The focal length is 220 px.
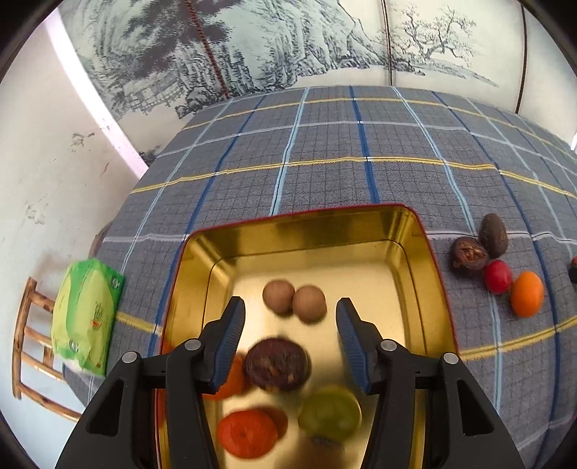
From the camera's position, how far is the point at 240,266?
0.639 ft

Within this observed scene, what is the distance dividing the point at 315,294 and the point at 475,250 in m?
0.136

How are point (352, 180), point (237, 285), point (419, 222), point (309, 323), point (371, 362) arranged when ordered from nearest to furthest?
point (371, 362) → point (419, 222) → point (309, 323) → point (237, 285) → point (352, 180)

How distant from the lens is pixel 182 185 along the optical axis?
0.298 m

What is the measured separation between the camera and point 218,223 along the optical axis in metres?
0.235

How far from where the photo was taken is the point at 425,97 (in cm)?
33.3

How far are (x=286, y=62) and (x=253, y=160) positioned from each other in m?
0.420

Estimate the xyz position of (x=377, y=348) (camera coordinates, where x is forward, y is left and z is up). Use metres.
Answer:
(0.070, -0.032, -0.038)

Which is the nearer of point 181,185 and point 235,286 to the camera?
point 235,286

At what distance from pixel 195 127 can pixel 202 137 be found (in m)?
0.094

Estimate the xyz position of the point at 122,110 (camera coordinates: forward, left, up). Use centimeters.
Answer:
(53.3, 62.4, 50.0)

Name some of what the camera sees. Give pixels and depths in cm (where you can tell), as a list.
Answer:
- wooden chair (18,342)
- green packet (88,318)
- gold tin (307,231): 16.7 cm
- green fruit (330,413): 9.4 cm
- blurred dark brown fruit (277,364): 12.1 cm

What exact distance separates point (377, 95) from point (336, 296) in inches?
16.46

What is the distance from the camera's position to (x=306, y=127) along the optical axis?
31.4cm

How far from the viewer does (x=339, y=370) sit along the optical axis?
5.31 inches

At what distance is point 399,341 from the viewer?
0.135 m

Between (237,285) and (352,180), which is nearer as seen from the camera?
(237,285)

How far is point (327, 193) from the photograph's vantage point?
22.4cm
